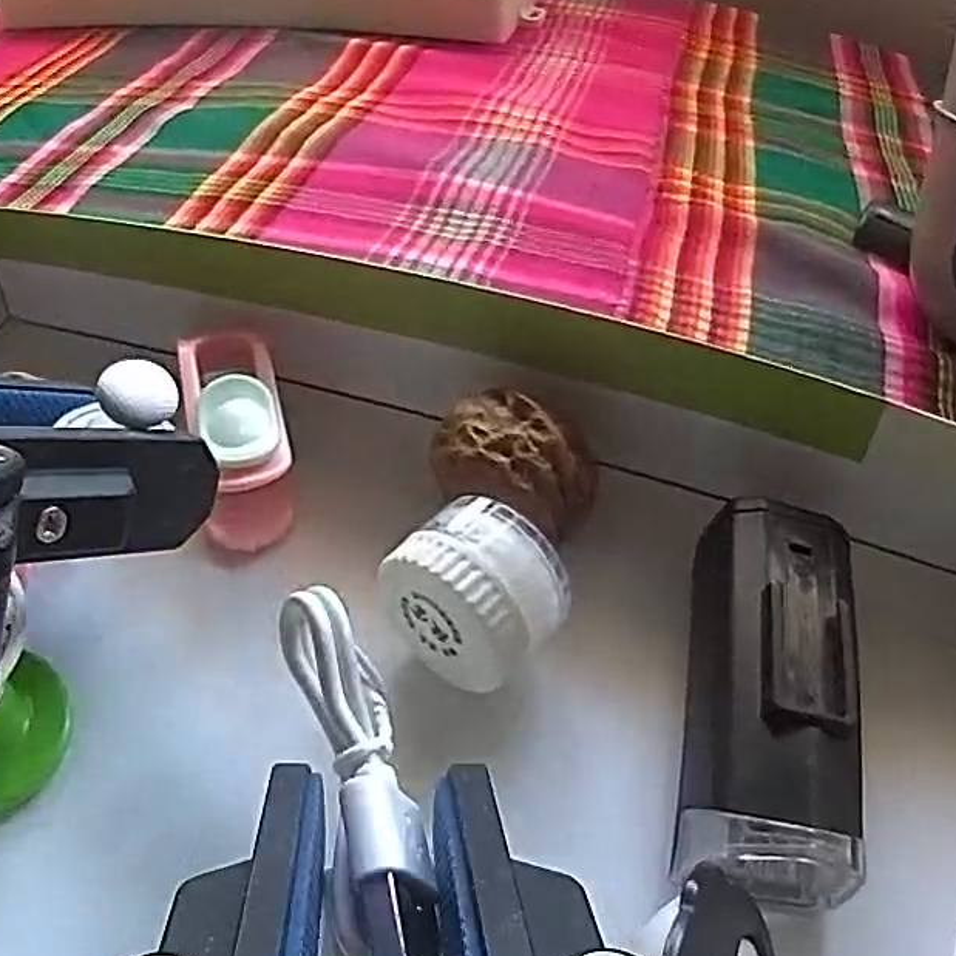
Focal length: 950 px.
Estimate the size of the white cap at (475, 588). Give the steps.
Actual span ≈ 2.8 cm
Edges: (414, 649), (536, 528)
Span in pixels = √((536 − 414)² + (649 − 528)²) = 172 px
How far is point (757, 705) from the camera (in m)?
0.13
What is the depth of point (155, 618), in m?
0.17
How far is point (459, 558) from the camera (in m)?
0.14
